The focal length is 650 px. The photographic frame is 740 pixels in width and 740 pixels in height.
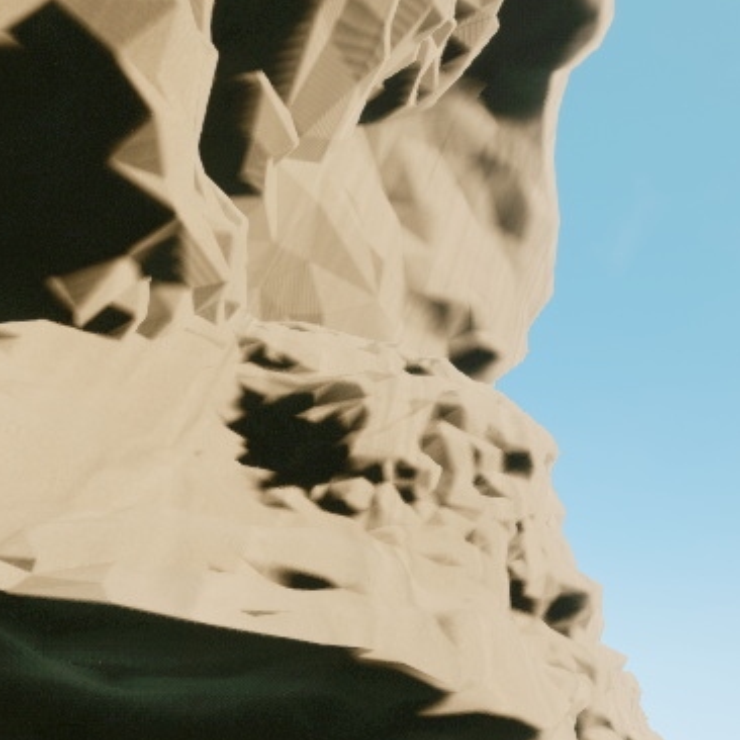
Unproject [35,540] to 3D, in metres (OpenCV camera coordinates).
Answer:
(-2.22, 1.13, 4.00)

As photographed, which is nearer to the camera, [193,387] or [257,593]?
[257,593]

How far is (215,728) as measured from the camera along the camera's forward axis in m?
5.38

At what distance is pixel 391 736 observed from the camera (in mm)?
5823

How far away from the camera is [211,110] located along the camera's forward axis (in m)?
13.8

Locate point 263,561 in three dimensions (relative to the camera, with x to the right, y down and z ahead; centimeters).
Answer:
(-107, 190, 624)

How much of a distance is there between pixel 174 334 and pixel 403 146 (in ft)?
44.9

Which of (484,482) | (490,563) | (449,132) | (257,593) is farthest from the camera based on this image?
(449,132)

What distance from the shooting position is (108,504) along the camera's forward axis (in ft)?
18.9

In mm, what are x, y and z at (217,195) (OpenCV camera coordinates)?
(-2941, -3282, 12142)

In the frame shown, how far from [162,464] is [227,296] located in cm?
555

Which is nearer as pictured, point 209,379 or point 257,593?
point 257,593

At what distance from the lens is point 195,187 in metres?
10.9

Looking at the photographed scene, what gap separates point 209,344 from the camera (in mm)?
11726

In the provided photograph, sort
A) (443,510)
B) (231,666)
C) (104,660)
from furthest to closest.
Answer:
1. (443,510)
2. (231,666)
3. (104,660)

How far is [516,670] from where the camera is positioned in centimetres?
667

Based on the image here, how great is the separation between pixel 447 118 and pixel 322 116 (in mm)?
8334

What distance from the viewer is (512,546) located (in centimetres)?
1086

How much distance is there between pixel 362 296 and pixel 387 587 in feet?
45.7

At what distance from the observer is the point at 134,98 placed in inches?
353

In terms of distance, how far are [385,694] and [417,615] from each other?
80 cm

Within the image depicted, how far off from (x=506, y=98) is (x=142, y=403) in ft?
68.1

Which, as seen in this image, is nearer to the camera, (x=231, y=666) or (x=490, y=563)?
(x=231, y=666)
